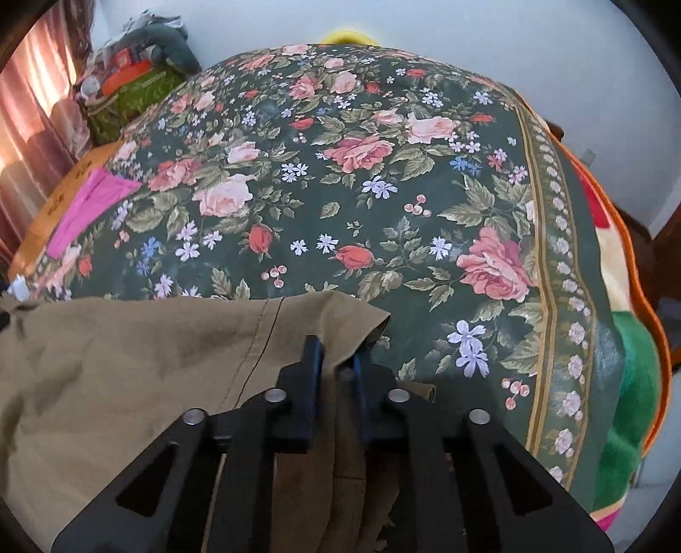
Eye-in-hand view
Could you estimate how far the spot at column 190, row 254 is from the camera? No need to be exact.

6 inches

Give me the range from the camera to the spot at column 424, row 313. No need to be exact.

5 inches

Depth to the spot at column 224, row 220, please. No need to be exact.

6 inches

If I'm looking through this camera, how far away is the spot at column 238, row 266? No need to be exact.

6 inches

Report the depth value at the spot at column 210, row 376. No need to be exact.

4 inches

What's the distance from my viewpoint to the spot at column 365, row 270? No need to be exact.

6 inches

